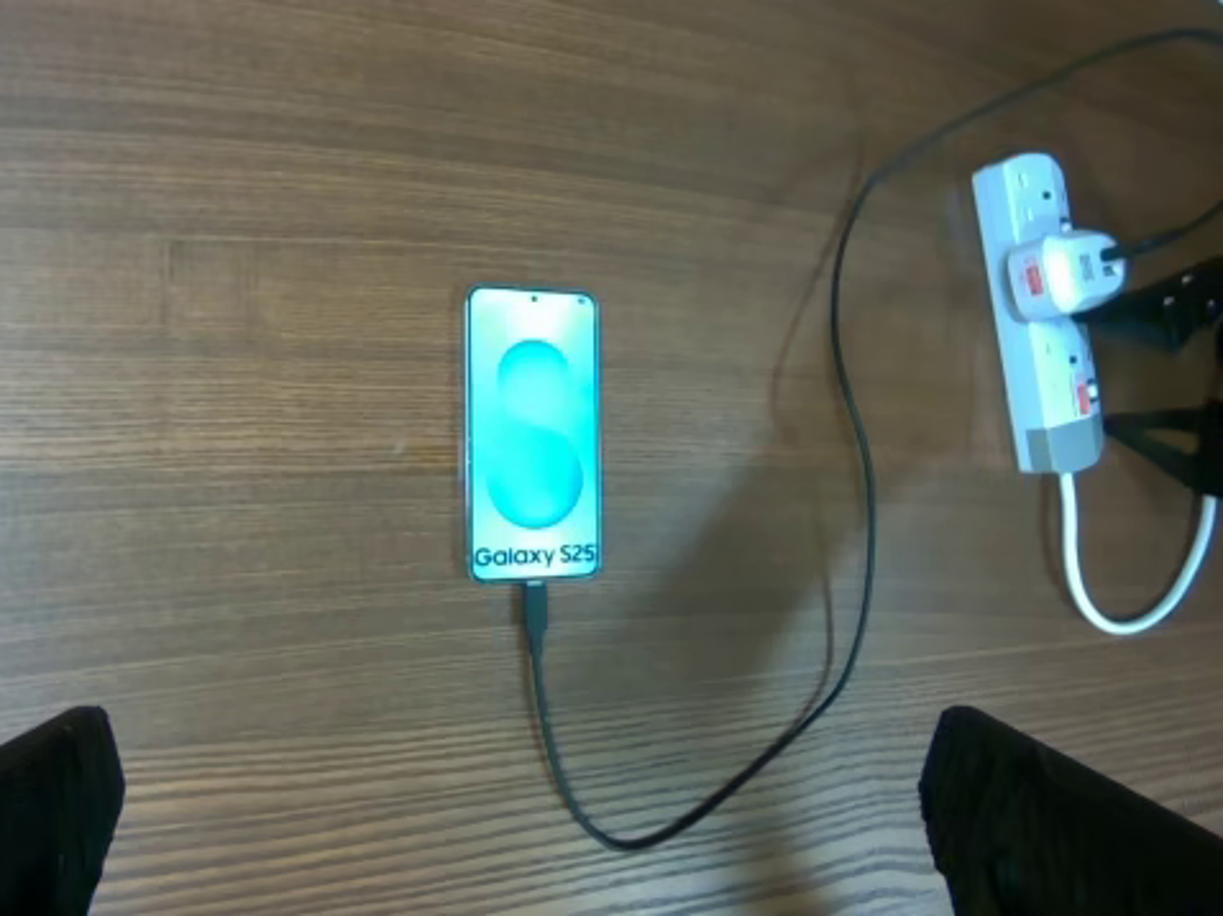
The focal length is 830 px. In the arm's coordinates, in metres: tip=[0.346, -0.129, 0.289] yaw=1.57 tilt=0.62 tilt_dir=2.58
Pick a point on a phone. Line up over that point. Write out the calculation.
Phone: pixel (530, 326)
Where the gripper would land: (289, 563)
Offset right in the image ≈ 0.114 m
Offset up in the image ≈ 0.118 m
Image right, in the arm's axes = (cos(yaw), sin(yaw)) = (cos(1.57), sin(1.57)) = (0.001, 1.000)
Image up, in the arm's axes = (-sin(yaw), cos(yaw)) = (-1.000, 0.001)
Move = offset right × image right + offset up × image up = 0.114 × (0.001, 1.000) + 0.118 × (-1.000, 0.001) = (-0.118, 0.114) m
New position = tip + move = (0.346, -0.129) + (-0.118, 0.114) = (0.228, -0.015) m
Distance to move = √((-0.118)² + 0.114²) = 0.164 m
Already lined up (within 0.02 m)? 0.164 ≥ 0.02, so no
